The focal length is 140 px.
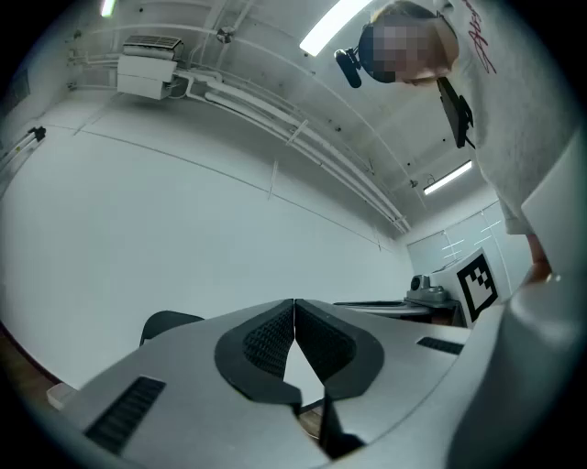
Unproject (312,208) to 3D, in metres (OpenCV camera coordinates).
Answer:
(0.239, -0.298, 1.699)

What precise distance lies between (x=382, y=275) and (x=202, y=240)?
2.721m

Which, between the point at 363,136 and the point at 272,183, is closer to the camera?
the point at 272,183

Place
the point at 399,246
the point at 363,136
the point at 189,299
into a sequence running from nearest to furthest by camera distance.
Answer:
1. the point at 189,299
2. the point at 363,136
3. the point at 399,246

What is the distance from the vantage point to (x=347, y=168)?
1.913 metres

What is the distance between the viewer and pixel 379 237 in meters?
2.630

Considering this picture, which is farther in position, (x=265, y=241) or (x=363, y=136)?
(x=363, y=136)

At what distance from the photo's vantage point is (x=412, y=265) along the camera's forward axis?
2.918 m

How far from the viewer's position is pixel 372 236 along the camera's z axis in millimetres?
2448

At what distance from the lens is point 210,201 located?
100.7 centimetres

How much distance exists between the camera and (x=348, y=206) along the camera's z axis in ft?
7.546

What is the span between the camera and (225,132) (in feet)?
4.403

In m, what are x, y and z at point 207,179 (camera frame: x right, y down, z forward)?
(-0.742, -0.464, 1.052)

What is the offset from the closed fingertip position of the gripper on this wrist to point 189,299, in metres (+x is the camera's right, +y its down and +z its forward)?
(-0.657, 0.373, 0.589)

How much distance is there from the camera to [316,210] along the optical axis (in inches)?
68.23

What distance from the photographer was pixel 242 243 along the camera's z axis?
104.6 centimetres

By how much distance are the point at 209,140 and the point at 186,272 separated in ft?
4.359

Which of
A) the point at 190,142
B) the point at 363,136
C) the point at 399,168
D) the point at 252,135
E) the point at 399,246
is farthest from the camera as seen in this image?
the point at 399,246

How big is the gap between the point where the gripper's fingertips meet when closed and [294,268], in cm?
115.9

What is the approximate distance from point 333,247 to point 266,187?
1049 millimetres

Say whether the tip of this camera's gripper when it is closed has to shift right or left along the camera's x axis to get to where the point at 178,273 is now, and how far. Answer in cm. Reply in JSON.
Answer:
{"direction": "left", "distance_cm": 73.9}

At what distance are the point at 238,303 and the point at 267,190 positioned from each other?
1.080m

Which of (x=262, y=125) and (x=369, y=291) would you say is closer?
(x=262, y=125)

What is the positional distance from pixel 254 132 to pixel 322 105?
4.295 feet

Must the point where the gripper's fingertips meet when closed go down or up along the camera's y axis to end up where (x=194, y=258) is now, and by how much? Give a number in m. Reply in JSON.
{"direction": "down", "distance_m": 0.125}

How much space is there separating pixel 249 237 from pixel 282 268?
0.382 metres

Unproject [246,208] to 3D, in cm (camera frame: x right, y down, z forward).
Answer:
(-41.2, -21.0, 117.5)
